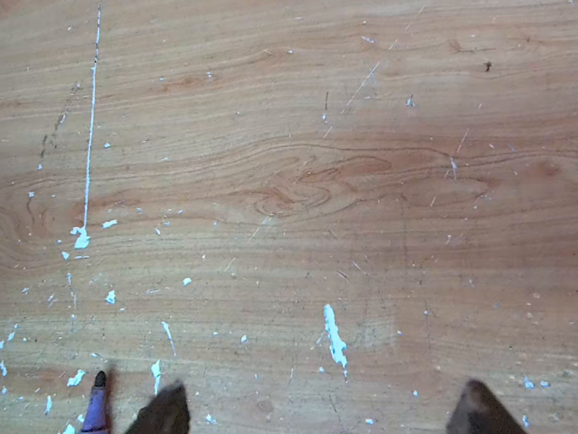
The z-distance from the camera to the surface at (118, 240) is 28.4 cm.
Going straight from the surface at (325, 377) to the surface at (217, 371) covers 5.9 cm.
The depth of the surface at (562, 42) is 21.8 cm.
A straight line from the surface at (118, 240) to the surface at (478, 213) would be 21.4 cm long.
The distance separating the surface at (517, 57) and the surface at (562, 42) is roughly 2.4 cm.
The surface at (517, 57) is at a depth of 22.4 cm.
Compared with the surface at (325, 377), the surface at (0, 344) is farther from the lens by 6.9 cm.
